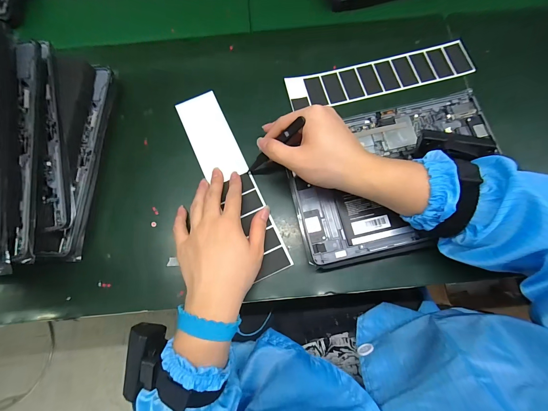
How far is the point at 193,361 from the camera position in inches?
10.01

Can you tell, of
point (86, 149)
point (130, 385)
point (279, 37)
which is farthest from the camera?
point (279, 37)

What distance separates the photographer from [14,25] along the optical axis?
0.432 metres

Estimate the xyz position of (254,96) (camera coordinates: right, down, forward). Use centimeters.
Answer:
(-2.9, -16.5, 40.8)

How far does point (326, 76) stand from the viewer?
39.2cm

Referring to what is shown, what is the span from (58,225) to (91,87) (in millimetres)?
193

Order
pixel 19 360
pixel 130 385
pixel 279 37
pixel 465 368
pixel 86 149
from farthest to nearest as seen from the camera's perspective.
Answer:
pixel 19 360 > pixel 279 37 > pixel 86 149 > pixel 130 385 > pixel 465 368

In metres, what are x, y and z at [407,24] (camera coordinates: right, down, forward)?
(0.205, -0.278, 0.415)

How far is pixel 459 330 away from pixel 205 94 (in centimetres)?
42.1

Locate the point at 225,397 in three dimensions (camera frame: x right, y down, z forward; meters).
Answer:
(-0.051, 0.201, 0.283)

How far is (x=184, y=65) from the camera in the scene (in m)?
0.388

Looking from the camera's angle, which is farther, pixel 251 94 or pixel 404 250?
pixel 251 94

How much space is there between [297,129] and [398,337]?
0.263m

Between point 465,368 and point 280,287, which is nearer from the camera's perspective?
point 465,368

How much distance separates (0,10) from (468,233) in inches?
27.71

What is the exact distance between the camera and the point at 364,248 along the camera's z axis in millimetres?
305

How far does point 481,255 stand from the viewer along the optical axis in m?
0.264

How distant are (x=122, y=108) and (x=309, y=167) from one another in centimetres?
29.3

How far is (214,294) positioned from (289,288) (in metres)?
0.094

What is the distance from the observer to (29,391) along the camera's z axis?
0.934 meters

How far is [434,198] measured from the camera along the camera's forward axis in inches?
9.85

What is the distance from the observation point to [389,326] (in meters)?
0.375

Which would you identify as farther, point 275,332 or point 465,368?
point 275,332
